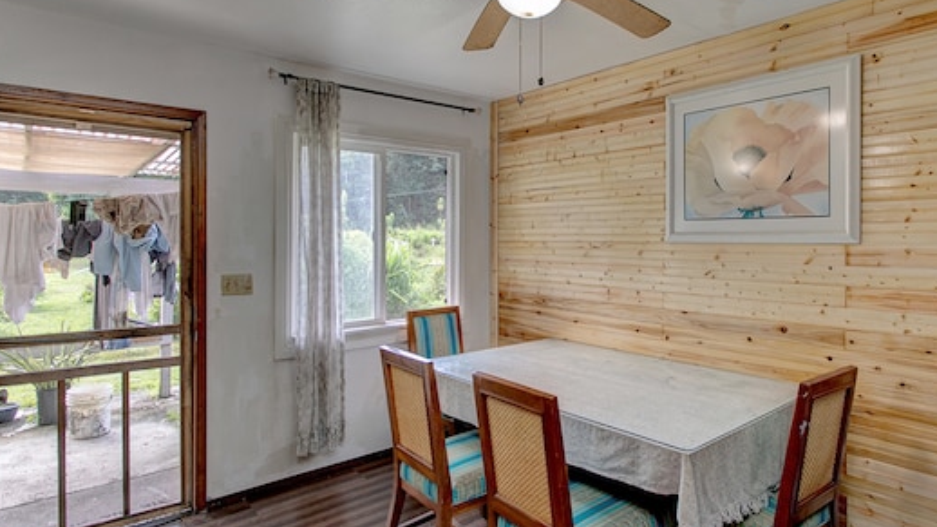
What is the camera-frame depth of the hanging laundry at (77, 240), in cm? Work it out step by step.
Opposite edges: (61, 232), (101, 232)
True size across the view ≈ 22.5 cm
Size in pixels = 101 − 61 = 40 px
Focal length ≈ 560 px
Distance = focal length × true size / size in pixels = 560 × 22.5 / 40 = 315.0 cm
